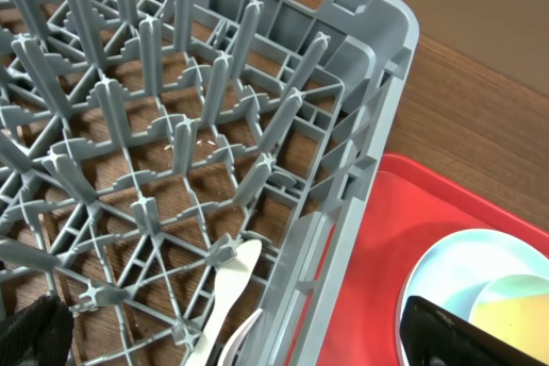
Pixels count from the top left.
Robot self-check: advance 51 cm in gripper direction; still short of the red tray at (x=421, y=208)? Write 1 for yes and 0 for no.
0
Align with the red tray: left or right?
right
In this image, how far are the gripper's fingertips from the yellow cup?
23.7 cm
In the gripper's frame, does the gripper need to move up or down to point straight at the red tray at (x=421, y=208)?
down
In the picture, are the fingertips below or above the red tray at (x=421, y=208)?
below
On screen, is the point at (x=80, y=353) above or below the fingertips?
below
